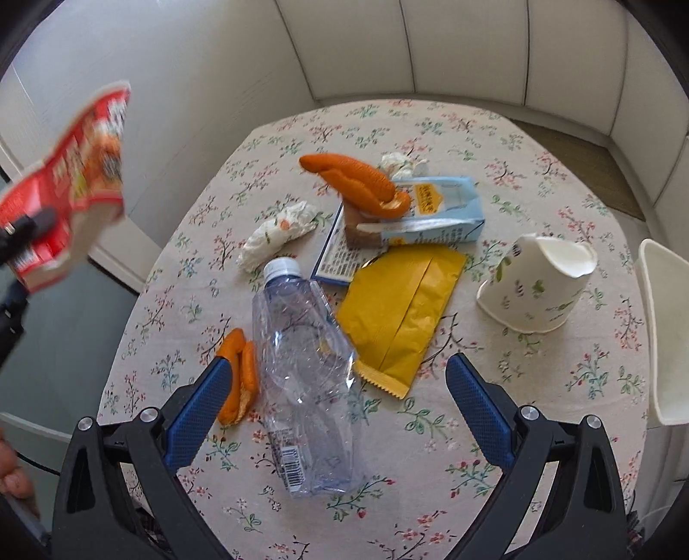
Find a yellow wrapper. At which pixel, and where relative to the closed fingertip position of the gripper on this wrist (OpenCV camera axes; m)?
(400,310), offset (0.043, -0.018, 0.056)

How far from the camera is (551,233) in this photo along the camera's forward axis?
0.648 ft

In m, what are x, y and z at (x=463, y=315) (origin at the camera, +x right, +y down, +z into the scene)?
(0.096, 0.023, 0.188)

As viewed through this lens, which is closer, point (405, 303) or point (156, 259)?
point (405, 303)

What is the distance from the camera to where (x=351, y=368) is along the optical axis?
0.162 metres

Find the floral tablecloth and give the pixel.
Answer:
(558, 384)

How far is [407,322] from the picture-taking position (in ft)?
0.604

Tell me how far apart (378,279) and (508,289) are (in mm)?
97

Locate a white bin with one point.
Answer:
(665, 335)

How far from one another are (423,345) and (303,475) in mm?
119

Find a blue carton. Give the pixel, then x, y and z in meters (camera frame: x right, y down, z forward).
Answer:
(435, 215), at (0.078, -0.057, 0.203)

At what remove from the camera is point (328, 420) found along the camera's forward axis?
0.497 feet

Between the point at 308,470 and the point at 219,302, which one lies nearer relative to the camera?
the point at 308,470

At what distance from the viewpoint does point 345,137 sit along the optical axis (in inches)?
12.75

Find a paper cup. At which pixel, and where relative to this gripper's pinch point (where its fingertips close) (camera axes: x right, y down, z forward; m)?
(538, 289), offset (0.117, -0.034, -0.003)

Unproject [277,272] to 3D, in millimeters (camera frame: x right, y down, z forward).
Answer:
(-47, -10, 200)

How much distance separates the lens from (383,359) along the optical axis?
17.9 cm

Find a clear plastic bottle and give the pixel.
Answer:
[305,370]

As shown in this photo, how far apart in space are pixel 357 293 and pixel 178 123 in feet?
1.767

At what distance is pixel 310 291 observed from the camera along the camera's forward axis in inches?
7.31

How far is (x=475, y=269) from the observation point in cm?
20.3

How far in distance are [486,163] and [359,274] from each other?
0.213 metres

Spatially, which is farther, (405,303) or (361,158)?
(361,158)
